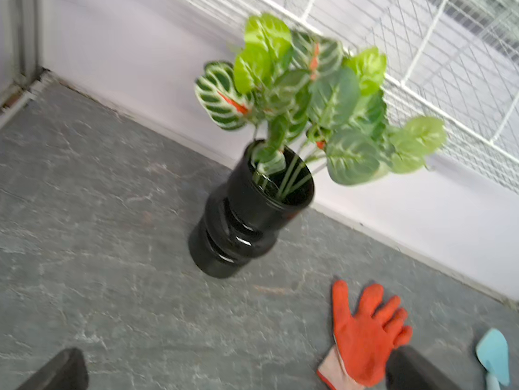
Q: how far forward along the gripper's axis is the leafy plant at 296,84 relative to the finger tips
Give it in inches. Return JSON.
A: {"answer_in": 8.2}
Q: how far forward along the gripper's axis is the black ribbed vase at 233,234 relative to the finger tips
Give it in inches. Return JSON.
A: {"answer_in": 9.9}
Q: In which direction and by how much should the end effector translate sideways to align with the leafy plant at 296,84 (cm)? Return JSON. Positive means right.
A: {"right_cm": 5.5}
